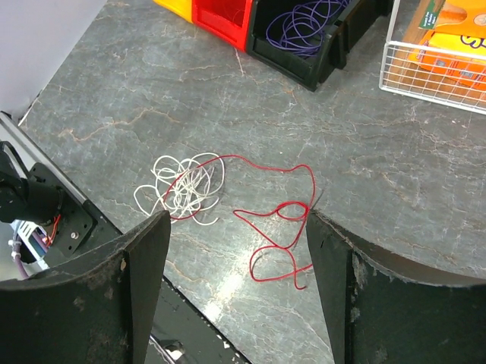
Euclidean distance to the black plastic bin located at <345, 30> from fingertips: 10.9 inches
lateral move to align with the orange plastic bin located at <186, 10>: Left: 3.1 inches
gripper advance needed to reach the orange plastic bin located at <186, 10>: 16.4 inches
